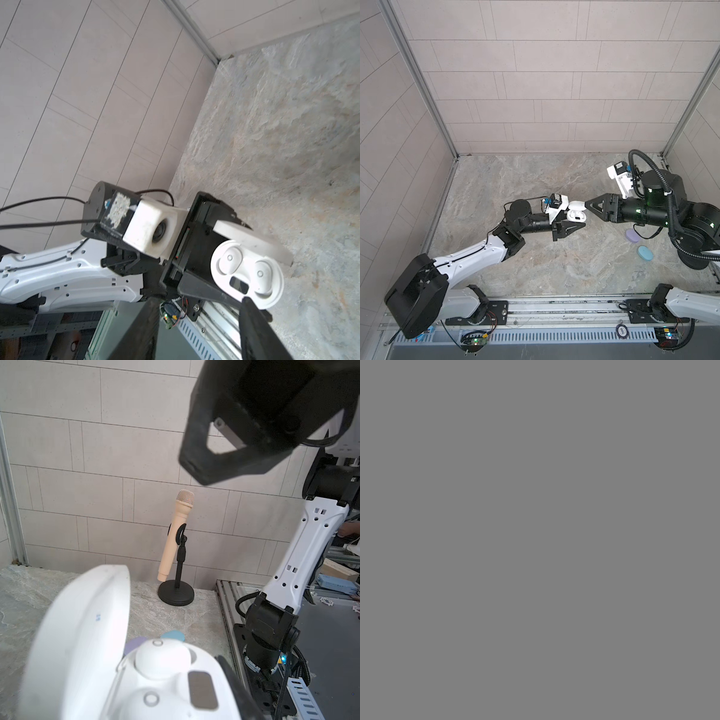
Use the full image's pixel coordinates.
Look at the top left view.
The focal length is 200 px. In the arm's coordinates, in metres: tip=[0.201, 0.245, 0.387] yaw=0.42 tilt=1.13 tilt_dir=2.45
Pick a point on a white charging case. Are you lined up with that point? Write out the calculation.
White charging case: pixel (245, 269)
Spot straight below the gripper: (267, 308)
Gap right in the image ≈ -0.011 m
Gap up in the image ≈ 0.026 m
Image right, in the arm's axes = (cos(yaw), sin(yaw)) = (cos(0.42), sin(0.42)) = (0.913, 0.408)
Image up, in the arm's axes = (-sin(yaw), cos(yaw)) = (-0.408, 0.913)
Move = gap right · image right + gap up · image up = -0.011 · (0.913, 0.408) + 0.026 · (-0.408, 0.913) = (-0.021, 0.019) m
Target = tip + move = (0.201, 0.245) + (-0.021, 0.019) = (0.180, 0.264) m
Distance to move = √((-0.021)² + 0.019²) = 0.028 m
Lined up (within 0.02 m)? 0.028 ≥ 0.02, so no
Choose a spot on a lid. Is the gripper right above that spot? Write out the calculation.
Lid: pixel (254, 240)
Spot straight below the gripper: (267, 308)
Gap right in the image ≈ 0.013 m, after correcting for the viewing angle (in raw pixels, the point is left of the landing spot)
Gap up in the image ≈ 0.037 m
Image right, in the arm's axes = (cos(yaw), sin(yaw)) = (cos(0.42), sin(0.42)) = (0.913, 0.408)
Image up, in the arm's axes = (-sin(yaw), cos(yaw)) = (-0.408, 0.913)
Move = gap right · image right + gap up · image up = 0.013 · (0.913, 0.408) + 0.037 · (-0.408, 0.913) = (-0.003, 0.039) m
Target = tip + move = (0.201, 0.245) + (-0.003, 0.039) = (0.198, 0.284) m
Distance to move = √((-0.003)² + 0.039²) = 0.039 m
Lined up (within 0.02 m)? 0.039 ≥ 0.02, so no
